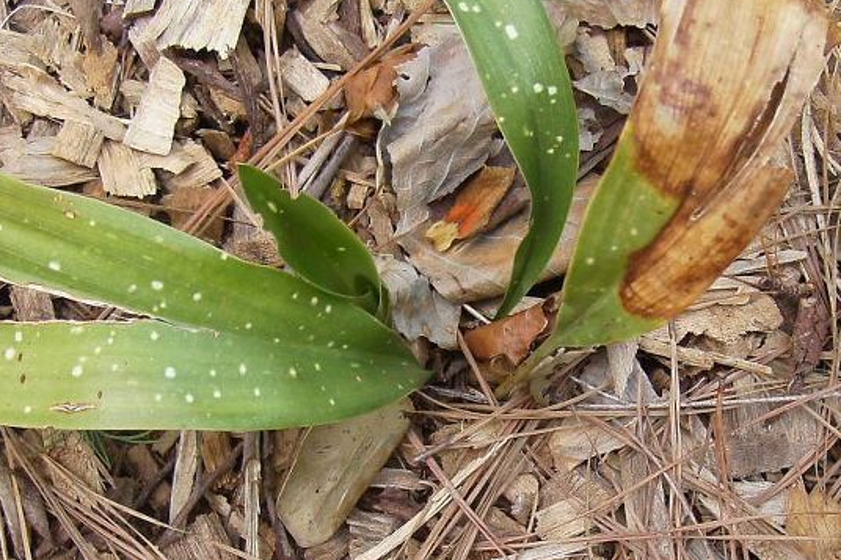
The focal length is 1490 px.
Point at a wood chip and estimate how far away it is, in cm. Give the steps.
Location: (58, 104)
Opposite edges: (2, 80), (126, 132)
Size in the image = sqrt((126 - 2)^2 + (132 - 80)^2) = 134 px
Actual size ≈ 4.7 cm
Depth = focal length * actual size / size in the image = 1490 * 4.7 / 134 = 52.3 cm
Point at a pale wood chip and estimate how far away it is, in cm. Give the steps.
Location: (196, 18)
Opposite edges: (131, 33), (251, 0)
Size in the image = sqrt((251 - 131)^2 + (33 - 0)^2) = 124 px
Actual size ≈ 4.3 cm
Depth = focal length * actual size / size in the image = 1490 * 4.3 / 124 = 51.7 cm
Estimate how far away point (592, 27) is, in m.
0.506
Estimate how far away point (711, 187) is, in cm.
38.3
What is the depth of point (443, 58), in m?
0.495
